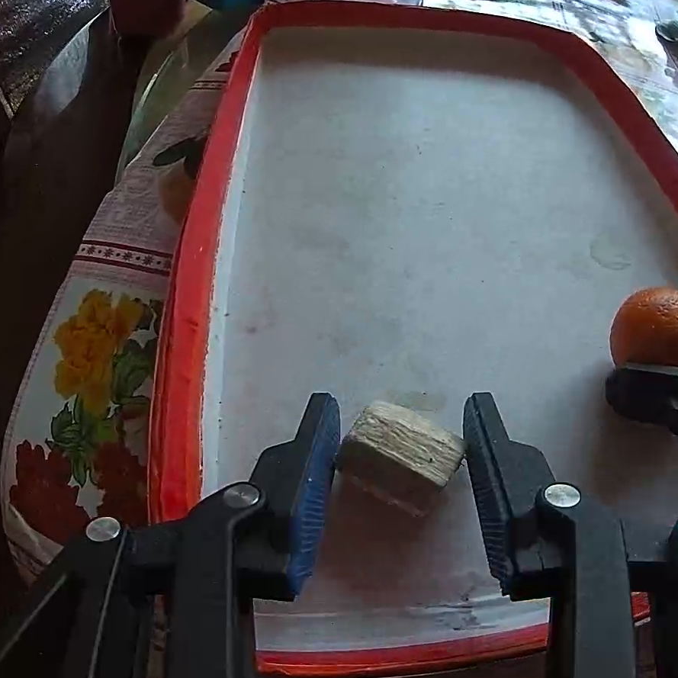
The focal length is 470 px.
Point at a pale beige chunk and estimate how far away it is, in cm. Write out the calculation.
Position in the image: (403, 458)
Opposite edges: (350, 428), (446, 483)
Size in the image = √((446 − 350)² + (483 − 428)²) = 111 px
Physical size ≈ 2.6 cm
Distance from the camera = focal length × physical size ÷ size in the image = 470 × 2.6 ÷ 111 = 11.0 cm
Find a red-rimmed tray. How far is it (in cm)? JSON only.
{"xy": [428, 210], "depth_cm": 18.6}
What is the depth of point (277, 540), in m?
0.072
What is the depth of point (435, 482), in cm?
10.0
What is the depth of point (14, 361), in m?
0.152
